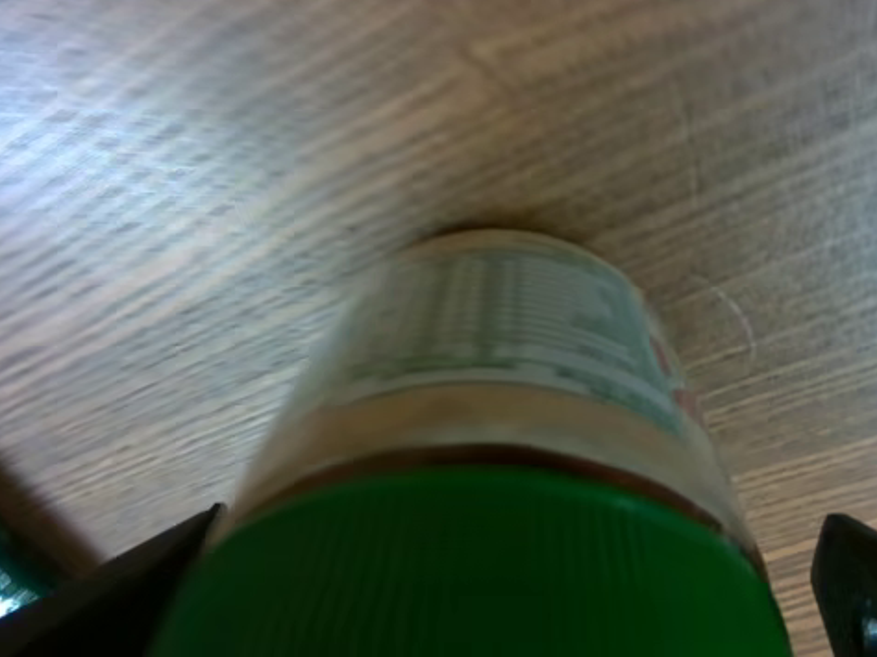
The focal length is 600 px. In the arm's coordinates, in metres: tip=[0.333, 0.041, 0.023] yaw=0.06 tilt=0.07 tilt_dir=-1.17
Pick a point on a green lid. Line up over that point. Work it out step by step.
Green lid: at (439, 561)
Spot straight below the gripper: (522, 407)
Gap right in the image ≈ -0.008 m
Gap up in the image ≈ 0.037 m (measured in the arm's xy plane; from this camera angle, the point appears below the landing spot)
Image right, in the arm's axes = (cos(yaw), sin(yaw)) = (cos(0.06), sin(0.06)) = (0.998, 0.060)
Image up, in the arm's axes = (-sin(yaw), cos(yaw)) = (-0.060, 0.998)
Move = gap right × image right + gap up × image up = -0.008 × (0.998, 0.060) + 0.037 × (-0.060, 0.998) = (-0.010, 0.036) m
Goal = tip + move = (0.333, 0.041) + (-0.010, 0.036) = (0.323, 0.077) m
Length of the move = √((-0.010)² + 0.036²) = 0.037 m
Lined up already (within 0.02 m)? 0.037 ≥ 0.02, so no
